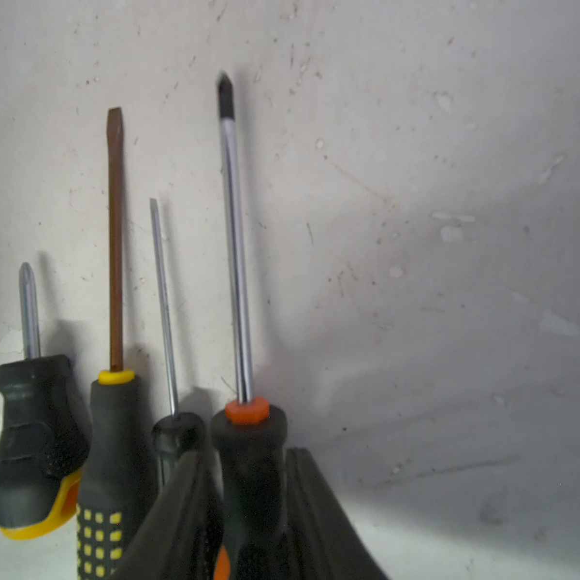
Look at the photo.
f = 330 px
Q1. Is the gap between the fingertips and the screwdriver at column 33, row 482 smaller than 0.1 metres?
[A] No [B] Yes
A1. [B] Yes

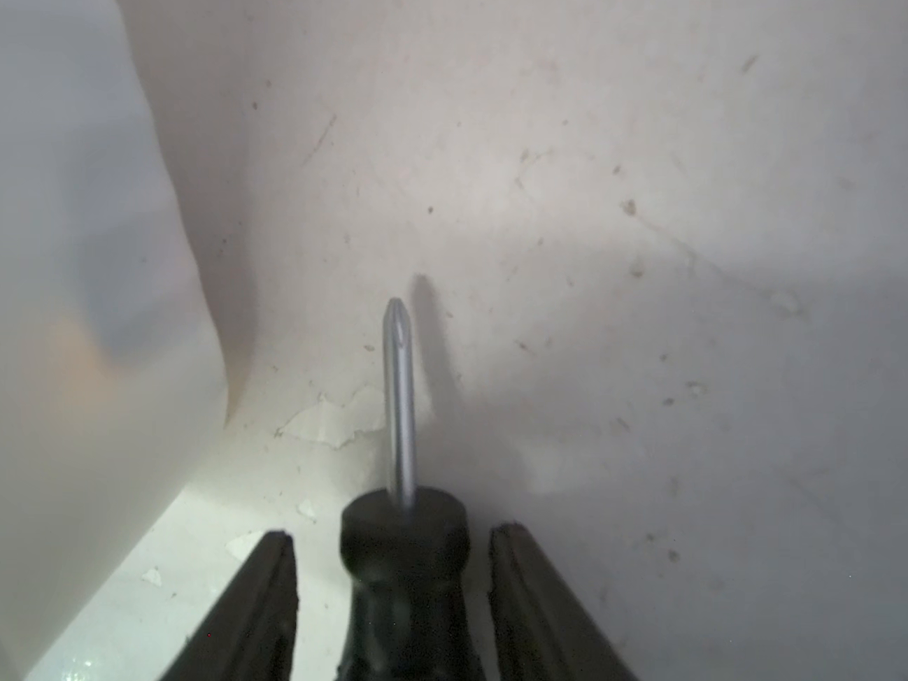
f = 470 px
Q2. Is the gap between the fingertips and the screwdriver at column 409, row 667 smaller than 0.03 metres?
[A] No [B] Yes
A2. [B] Yes

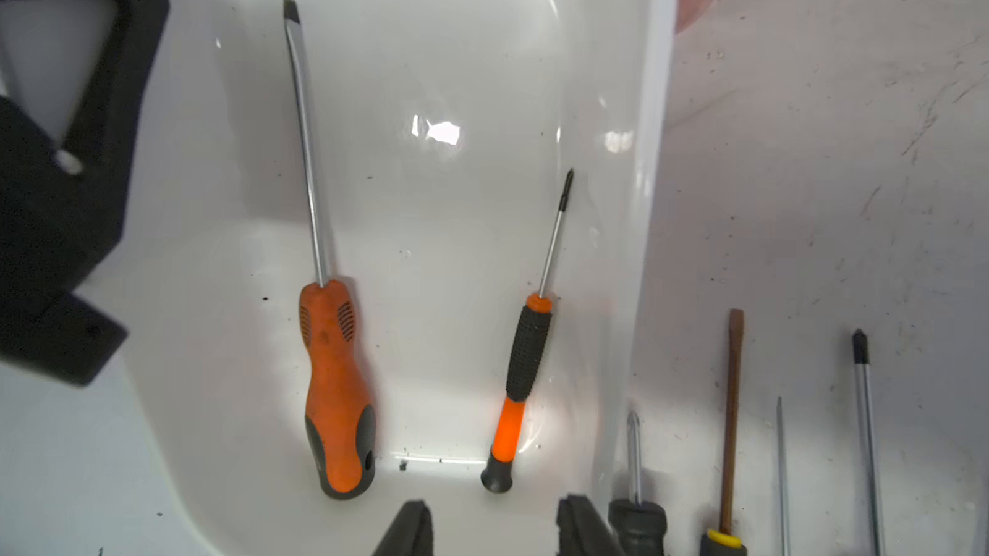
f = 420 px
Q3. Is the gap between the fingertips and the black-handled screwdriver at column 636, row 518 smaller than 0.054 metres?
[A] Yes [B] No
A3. [B] No

